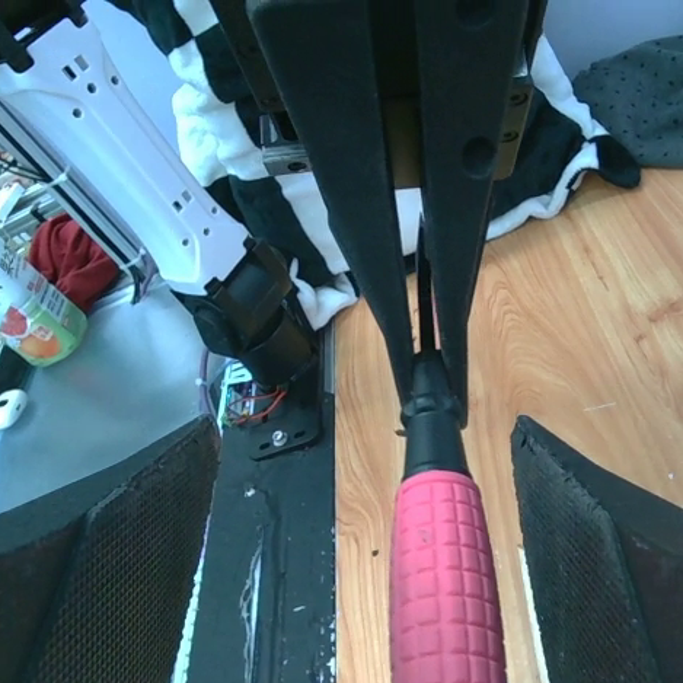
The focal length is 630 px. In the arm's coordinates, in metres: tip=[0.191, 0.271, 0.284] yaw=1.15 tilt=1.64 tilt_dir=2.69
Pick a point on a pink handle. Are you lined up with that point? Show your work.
Pink handle: pixel (447, 583)
Where the gripper would land if lowered straight down: below the image
Offset right in the image ≈ 0.020 m
Offset up in the image ≈ -0.042 m (as if seen from straight overhead; perspective puts the point's pixel above the landing spot)
Image right, in the arm's axes = (cos(yaw), sin(yaw)) = (cos(1.15), sin(1.15)) = (0.408, 0.913)
Image up, in the arm's axes = (-sin(yaw), cos(yaw)) = (-0.913, 0.408)
Move = offset right · image right + offset up · image up = 0.020 · (0.408, 0.913) + (-0.042) · (-0.913, 0.408) = (0.047, 0.001) m
Goal = tip + move = (0.191, 0.271) + (0.047, 0.001) = (0.238, 0.272) m
Length of the move = √(0.047² + 0.001²) = 0.047 m
Lined up (within 0.02 m)? 0.047 ≥ 0.02, so no
